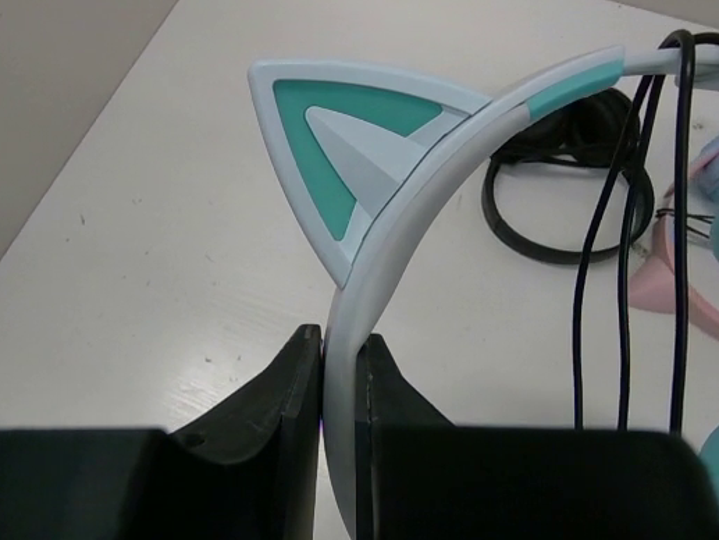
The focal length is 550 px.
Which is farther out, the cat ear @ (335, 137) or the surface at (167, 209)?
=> The surface at (167, 209).
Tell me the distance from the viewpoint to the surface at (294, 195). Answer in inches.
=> 4.7 inches.
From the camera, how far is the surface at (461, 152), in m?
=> 0.118 metres.
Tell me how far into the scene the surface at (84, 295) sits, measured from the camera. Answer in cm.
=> 46.9 centimetres.
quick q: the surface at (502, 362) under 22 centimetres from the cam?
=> No.
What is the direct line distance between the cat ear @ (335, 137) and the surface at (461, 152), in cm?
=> 2.7 centimetres.
